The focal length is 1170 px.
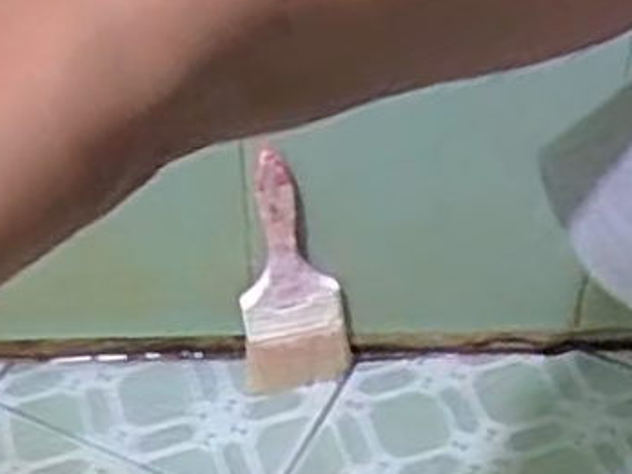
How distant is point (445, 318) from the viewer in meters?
0.741

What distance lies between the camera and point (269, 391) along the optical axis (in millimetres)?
758

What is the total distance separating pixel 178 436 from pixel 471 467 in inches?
7.21

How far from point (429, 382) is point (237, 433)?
0.129m

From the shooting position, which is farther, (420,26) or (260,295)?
(260,295)

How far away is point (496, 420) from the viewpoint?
73.6cm

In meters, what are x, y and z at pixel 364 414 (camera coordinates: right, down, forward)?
(0.030, 0.113, 0.741)

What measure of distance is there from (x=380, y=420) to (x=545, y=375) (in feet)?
0.369

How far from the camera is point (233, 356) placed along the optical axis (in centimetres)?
77.5

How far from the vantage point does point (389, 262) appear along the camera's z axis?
0.699 m

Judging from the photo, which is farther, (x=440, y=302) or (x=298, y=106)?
(x=440, y=302)

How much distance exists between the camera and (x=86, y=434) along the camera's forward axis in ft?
2.414

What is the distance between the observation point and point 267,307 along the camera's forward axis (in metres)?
0.710

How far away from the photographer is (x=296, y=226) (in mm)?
678

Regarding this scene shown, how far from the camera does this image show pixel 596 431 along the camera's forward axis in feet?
2.378

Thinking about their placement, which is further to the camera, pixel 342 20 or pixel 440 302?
pixel 440 302

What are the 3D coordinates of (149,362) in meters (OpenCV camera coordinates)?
(-0.110, 0.083, 0.773)

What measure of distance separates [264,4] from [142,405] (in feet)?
1.784

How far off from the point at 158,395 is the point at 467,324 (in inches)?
8.06

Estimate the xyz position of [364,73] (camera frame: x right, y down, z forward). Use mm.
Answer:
(12, -40, 291)

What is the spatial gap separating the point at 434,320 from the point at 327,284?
77 millimetres
